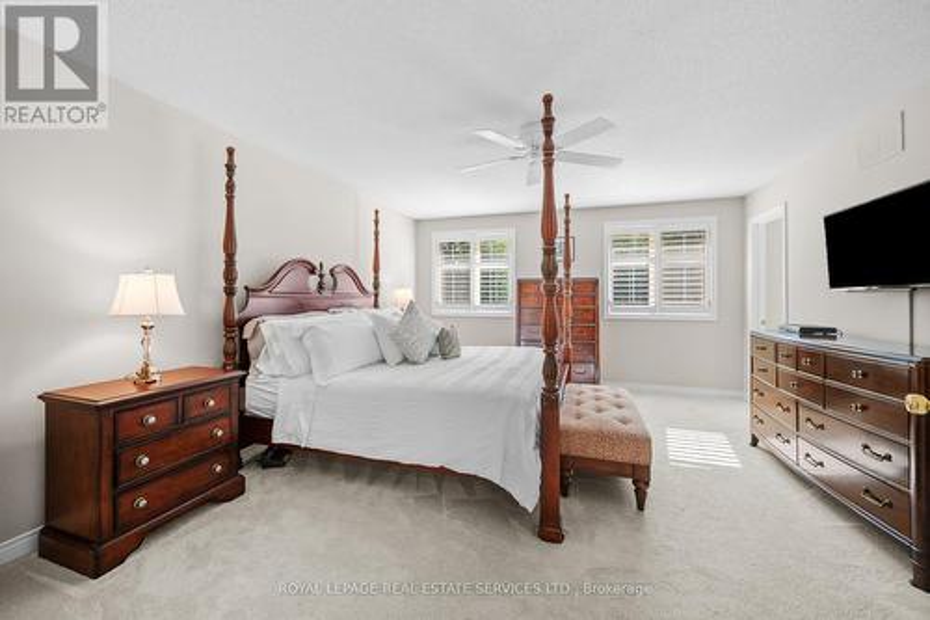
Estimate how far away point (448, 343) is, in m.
3.512
